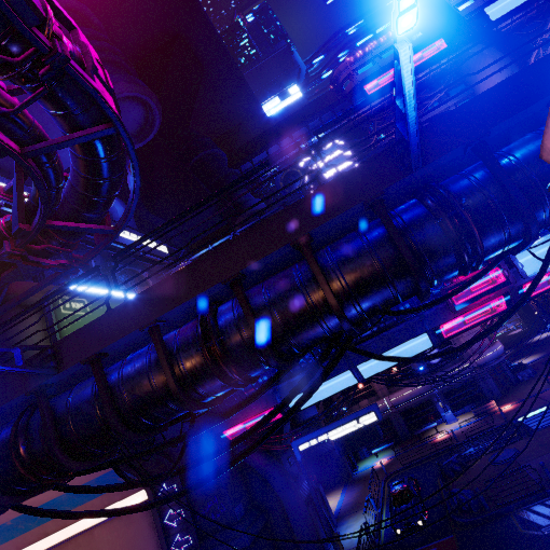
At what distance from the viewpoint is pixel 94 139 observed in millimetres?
8463

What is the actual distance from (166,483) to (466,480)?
19.2 meters

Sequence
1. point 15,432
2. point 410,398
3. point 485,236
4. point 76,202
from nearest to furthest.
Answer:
point 485,236 → point 15,432 → point 76,202 → point 410,398

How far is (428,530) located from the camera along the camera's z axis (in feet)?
64.6

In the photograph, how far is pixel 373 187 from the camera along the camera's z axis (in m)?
5.97

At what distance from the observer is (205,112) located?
7318 centimetres

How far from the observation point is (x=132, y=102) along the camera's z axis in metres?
26.8

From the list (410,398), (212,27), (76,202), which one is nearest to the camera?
(76,202)

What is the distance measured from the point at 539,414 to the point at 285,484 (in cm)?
2090

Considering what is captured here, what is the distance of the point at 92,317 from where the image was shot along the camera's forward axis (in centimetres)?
1768

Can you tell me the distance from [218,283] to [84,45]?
5804 mm

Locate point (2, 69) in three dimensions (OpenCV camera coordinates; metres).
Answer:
(-4.88, -3.71, 6.33)

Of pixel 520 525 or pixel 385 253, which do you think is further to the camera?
pixel 520 525

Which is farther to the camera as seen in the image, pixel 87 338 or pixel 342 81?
pixel 342 81

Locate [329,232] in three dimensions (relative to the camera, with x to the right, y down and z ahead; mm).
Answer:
(1119, -876, 6900)

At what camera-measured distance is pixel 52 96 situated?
7.18m

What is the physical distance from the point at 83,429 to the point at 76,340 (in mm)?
1853

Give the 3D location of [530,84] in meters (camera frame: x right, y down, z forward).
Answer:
(4.25, -3.17, 5.36)

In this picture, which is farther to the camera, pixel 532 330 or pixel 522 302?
pixel 532 330

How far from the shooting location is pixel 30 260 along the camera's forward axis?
1097cm

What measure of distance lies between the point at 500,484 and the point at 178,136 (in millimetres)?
55481

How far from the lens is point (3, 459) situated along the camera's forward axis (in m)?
8.05

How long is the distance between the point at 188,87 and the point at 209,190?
78.1ft
